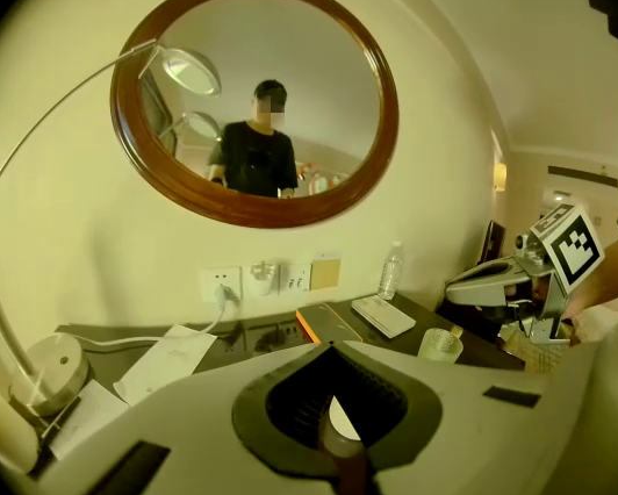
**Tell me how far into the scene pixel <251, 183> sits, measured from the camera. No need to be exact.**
Maybe 37 cm.

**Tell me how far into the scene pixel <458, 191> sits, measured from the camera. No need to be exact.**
Maybe 85 cm.

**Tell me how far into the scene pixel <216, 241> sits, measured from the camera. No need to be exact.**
Maybe 38 cm.

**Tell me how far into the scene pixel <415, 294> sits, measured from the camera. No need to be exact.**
Maybe 83 cm.

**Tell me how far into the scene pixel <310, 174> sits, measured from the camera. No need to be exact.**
Maybe 42 cm.

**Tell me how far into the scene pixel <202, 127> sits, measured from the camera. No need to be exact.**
Maybe 31 cm.

